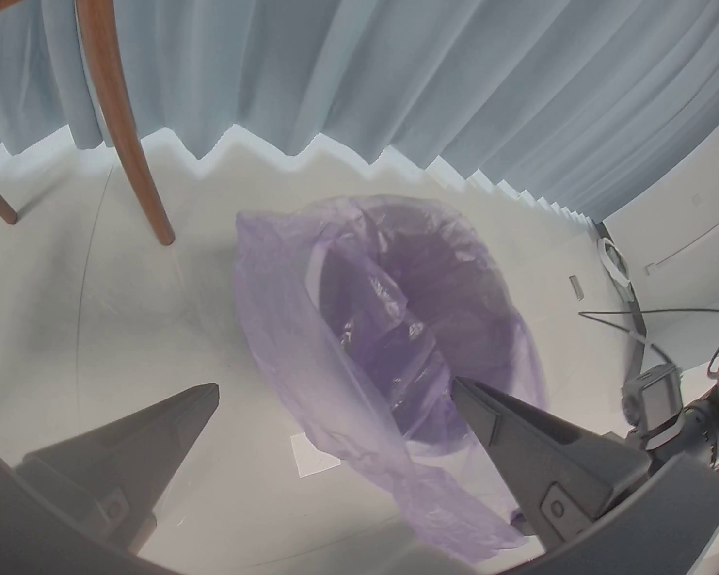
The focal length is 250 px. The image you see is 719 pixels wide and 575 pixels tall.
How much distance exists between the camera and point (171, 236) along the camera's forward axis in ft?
1.06

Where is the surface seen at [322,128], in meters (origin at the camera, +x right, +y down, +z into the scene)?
(-0.084, -0.385, 0.533)

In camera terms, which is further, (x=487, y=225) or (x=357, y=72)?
(x=487, y=225)

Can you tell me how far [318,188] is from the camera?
0.51 meters

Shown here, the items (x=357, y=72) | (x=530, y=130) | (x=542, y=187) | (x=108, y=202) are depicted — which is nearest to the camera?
(x=108, y=202)

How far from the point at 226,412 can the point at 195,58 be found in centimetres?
49.9

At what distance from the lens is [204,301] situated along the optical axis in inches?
13.35

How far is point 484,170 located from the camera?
0.81m

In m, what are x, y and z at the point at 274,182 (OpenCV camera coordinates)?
(-0.171, -0.214, 0.466)

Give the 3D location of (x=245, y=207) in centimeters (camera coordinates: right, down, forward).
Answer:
(-20.9, -14.6, 41.9)

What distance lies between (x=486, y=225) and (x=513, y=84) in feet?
1.39

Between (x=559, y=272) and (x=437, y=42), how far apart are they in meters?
1.00

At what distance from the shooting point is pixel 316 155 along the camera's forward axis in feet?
1.78

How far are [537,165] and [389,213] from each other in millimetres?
978

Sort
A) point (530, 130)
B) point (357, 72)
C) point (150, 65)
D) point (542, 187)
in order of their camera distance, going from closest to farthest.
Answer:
point (150, 65) < point (357, 72) < point (530, 130) < point (542, 187)

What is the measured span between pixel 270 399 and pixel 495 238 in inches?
30.29

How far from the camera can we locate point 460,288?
0.895ft

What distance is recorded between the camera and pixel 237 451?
289 millimetres

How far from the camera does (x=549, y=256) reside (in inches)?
36.29

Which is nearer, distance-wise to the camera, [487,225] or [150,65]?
[150,65]

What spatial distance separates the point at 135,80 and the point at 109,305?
37.3 centimetres

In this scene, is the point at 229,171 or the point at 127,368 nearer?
the point at 127,368

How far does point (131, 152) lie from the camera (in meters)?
0.16
